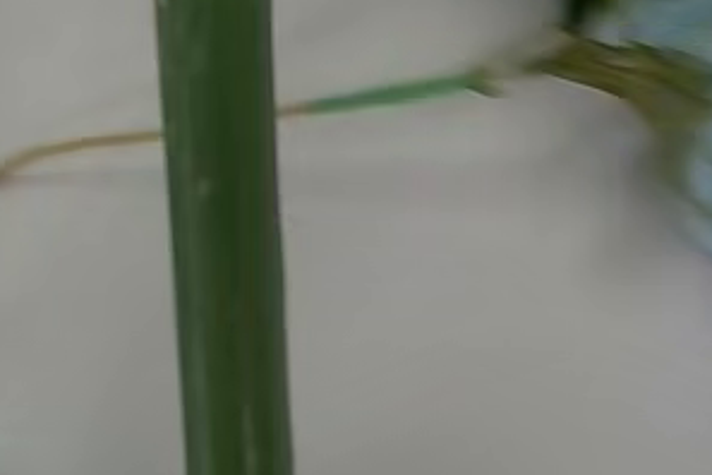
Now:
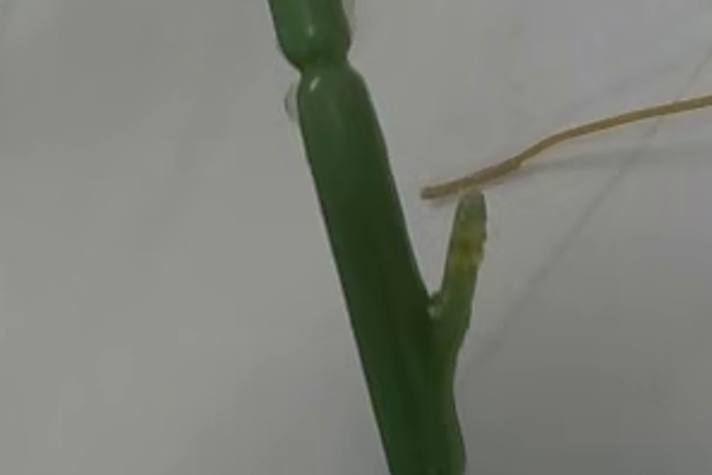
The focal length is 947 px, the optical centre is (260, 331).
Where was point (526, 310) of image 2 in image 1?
[8, 320]
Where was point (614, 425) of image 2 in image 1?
[79, 436]
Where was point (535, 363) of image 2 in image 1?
[15, 373]
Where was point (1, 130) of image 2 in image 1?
out of view
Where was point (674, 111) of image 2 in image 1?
[136, 135]
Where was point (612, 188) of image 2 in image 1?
[83, 205]
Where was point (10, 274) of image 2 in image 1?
out of view
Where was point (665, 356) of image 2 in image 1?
[121, 371]
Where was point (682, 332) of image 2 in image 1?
[134, 348]
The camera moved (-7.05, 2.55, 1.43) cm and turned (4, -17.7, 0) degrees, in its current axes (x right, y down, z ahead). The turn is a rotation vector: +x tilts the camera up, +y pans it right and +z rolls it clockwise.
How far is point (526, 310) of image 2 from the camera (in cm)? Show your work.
Same point in image 1: (8, 320)
Lens distortion: small
With the camera's turn undone = (8, 320) rotated by (-4, 17.7, 0) degrees = (306, 386)
Shift in x = 306 - 526 = -220 px
Pixels from centre = 306 - 260 = 46 px
Depth = (focal length * move right - pixels from centre * move ahead) / shift = (947 * (-7.05) - 46 * 1.43) / (-220) = (-6676.35 - 65.78) / (-220) = -6742.13 / (-220) = 30.6 cm
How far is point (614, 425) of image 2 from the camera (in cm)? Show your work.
Same point in image 1: (79, 436)
Lens distortion: small
With the camera's turn undone = (79, 436) rotated by (-4, 17.7, 0) degrees = (374, 503)
Shift in x = 374 - 614 = -240 px
Pixels from centre = 374 - 260 = 114 px
Depth = (focal length * move right - pixels from centre * move ahead) / shift = (947 * (-7.05) - 114 * 1.43) / (-240) = (-6676.35 - 163.02) / (-240) = -6839.37 / (-240) = 28.5 cm
